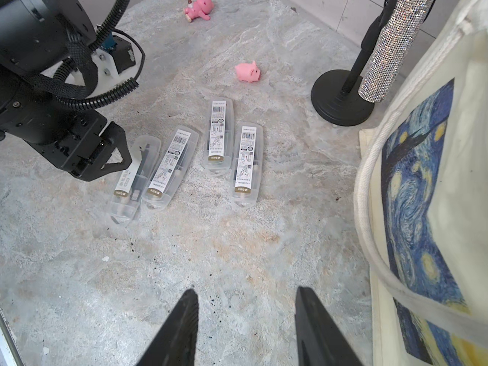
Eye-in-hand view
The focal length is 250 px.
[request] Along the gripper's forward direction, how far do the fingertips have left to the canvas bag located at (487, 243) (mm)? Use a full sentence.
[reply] Looking down the gripper's axis, the fingertips are behind the canvas bag by 45 millimetres.
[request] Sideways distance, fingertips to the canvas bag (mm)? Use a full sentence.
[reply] I need to move sideways to line up with the canvas bag, and the move is 136 millimetres right.
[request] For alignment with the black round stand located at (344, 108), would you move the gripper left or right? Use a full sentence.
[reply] Measured against the claw, the black round stand located at (344, 108) lies right.
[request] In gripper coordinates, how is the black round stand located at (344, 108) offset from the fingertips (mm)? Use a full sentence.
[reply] Measured from the fingertips in the end effector's frame, the black round stand located at (344, 108) lies 167 millimetres right, 38 millimetres down and 367 millimetres forward.
